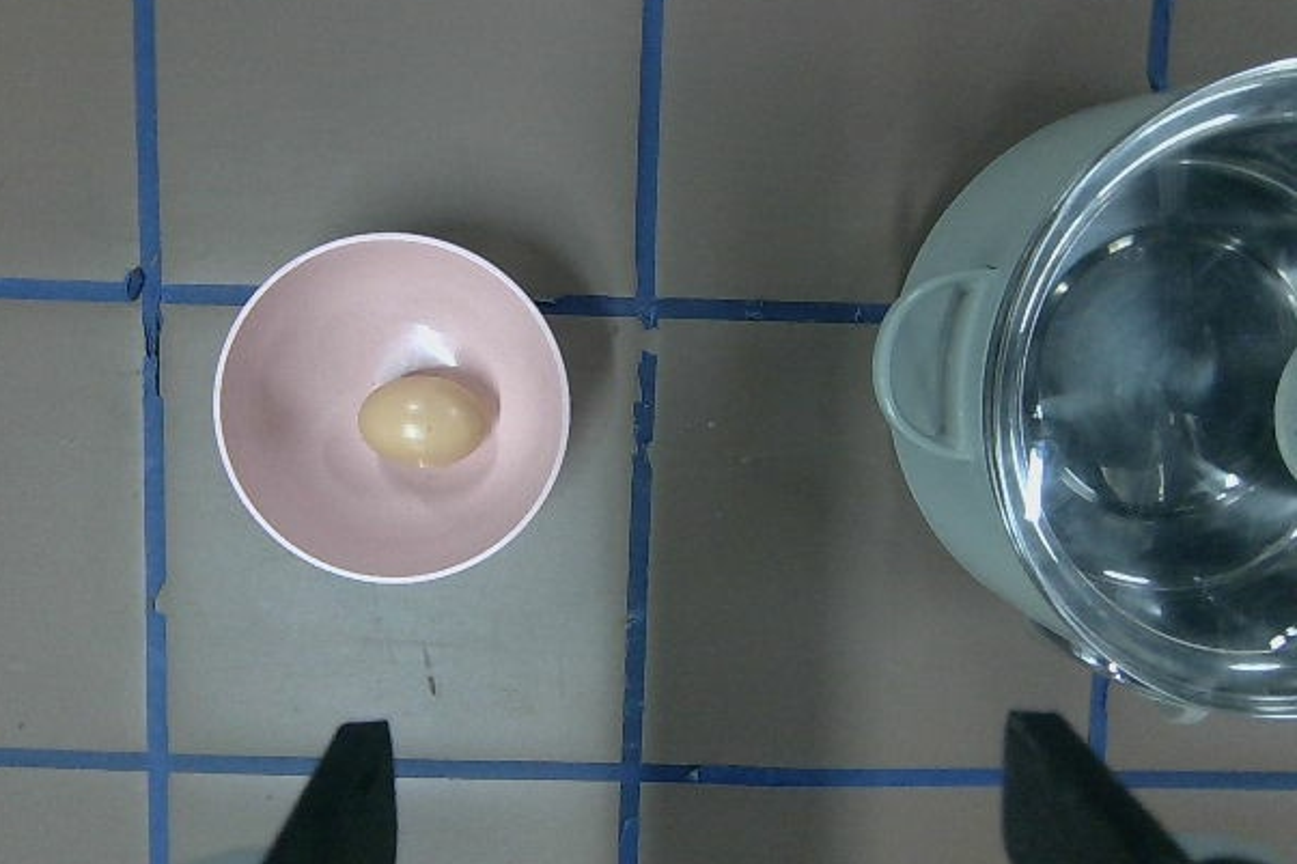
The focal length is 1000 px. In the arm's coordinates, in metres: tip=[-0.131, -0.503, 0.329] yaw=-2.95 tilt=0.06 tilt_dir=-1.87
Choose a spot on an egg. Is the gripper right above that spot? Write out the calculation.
Egg: at (423, 419)
Going straight down, the gripper lands at: (624, 462)
Gap right in the image ~ -0.091 m
Gap up in the image ~ 0.028 m
Image right, in the arm's axes = (cos(yaw), sin(yaw)) = (cos(-2.95), sin(-2.95)) = (-0.982, -0.190)
Image up, in the arm's axes = (-sin(yaw), cos(yaw)) = (0.190, -0.982)
Move = gap right * image right + gap up * image up = -0.091 * (-0.982, -0.190) + 0.028 * (0.190, -0.982) = (0.095, -0.010) m
New position = tip + move = (-0.131, -0.503) + (0.095, -0.010) = (-0.036, -0.513) m
Length of the move = sqrt(0.095**2 + (-0.010)**2) = 0.096 m
Lined up (within 0.02 m)? 0.096 >= 0.02, so no
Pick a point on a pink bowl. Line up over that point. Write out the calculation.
Pink bowl: at (365, 311)
Going straight down, the gripper lands at: (624, 462)
Gap right in the image ~ -0.122 m
Gap up in the image ~ 0.077 m
Image right, in the arm's axes = (cos(yaw), sin(yaw)) = (cos(-2.95), sin(-2.95)) = (-0.982, -0.190)
Image up, in the arm's axes = (-sin(yaw), cos(yaw)) = (0.190, -0.982)
Move = gap right * image right + gap up * image up = -0.122 * (-0.982, -0.190) + 0.077 * (0.190, -0.982) = (0.134, -0.052) m
New position = tip + move = (-0.131, -0.503) + (0.134, -0.052) = (0.003, -0.555) m
Length of the move = sqrt(0.134**2 + (-0.052)**2) = 0.144 m
Lined up before moving (within 0.02 m)? 0.144 >= 0.02, so no
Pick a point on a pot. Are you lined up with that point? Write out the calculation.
Pot: at (1089, 339)
Going straight down, the gripper lands at: (624, 462)
Gap right in the image ~ 0.207 m
Gap up in the image ~ 0.059 m
Image right, in the arm's axes = (cos(yaw), sin(yaw)) = (cos(-2.95), sin(-2.95)) = (-0.982, -0.190)
Image up, in the arm's axes = (-sin(yaw), cos(yaw)) = (0.190, -0.982)
Move = gap right * image right + gap up * image up = 0.207 * (-0.982, -0.190) + 0.059 * (0.190, -0.982) = (-0.192, -0.097) m
New position = tip + move = (-0.131, -0.503) + (-0.192, -0.097) = (-0.323, -0.600) m
Length of the move = sqrt((-0.192)**2 + (-0.097)**2) = 0.215 m
Lined up (within 0.02 m)? 0.215 >= 0.02, so no
